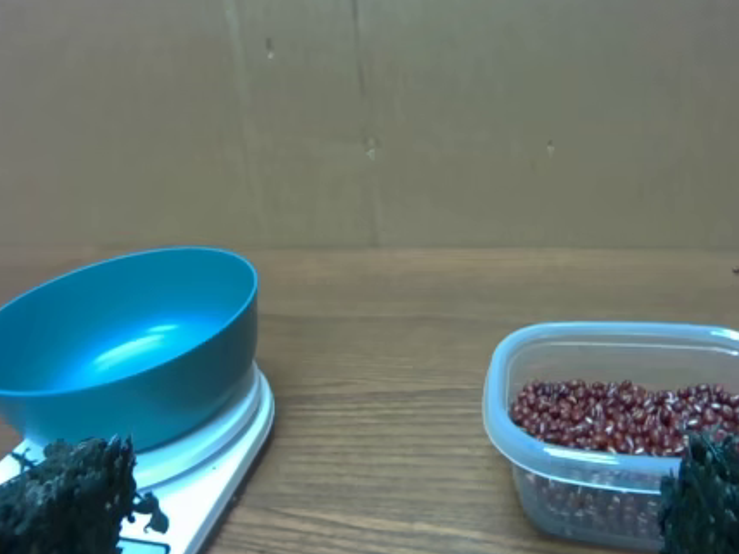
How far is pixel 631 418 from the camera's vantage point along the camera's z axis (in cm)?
29.5

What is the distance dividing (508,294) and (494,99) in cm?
19.9

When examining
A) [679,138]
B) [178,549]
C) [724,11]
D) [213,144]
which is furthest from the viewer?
[213,144]

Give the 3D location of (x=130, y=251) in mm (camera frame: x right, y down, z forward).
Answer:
(-302, -33, 731)

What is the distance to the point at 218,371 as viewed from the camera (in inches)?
12.79

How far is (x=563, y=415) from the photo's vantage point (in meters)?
0.30

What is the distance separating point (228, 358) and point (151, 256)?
0.454 ft

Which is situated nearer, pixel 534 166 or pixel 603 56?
pixel 603 56

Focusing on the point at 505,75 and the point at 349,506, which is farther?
the point at 505,75

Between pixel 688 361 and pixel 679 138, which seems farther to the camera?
pixel 679 138

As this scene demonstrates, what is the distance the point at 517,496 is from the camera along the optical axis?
0.32 metres

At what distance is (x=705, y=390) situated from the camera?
31.1 centimetres

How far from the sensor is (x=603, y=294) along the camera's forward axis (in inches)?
19.80

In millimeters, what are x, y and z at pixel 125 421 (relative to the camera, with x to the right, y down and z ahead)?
(-126, 75, 299)

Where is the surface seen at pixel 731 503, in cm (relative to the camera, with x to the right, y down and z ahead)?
(5.2, 3.3, 7.7)

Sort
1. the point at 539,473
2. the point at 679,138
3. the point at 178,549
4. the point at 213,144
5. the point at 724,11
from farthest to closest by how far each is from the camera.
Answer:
the point at 213,144
the point at 679,138
the point at 724,11
the point at 178,549
the point at 539,473

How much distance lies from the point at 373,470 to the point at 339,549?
0.185ft

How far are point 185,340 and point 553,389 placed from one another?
259mm

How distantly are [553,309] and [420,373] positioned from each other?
14.4cm

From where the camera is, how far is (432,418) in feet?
1.25

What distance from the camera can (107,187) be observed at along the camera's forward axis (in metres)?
0.72

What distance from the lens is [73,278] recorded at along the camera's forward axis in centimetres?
40.6

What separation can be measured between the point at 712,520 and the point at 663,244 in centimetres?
55.8
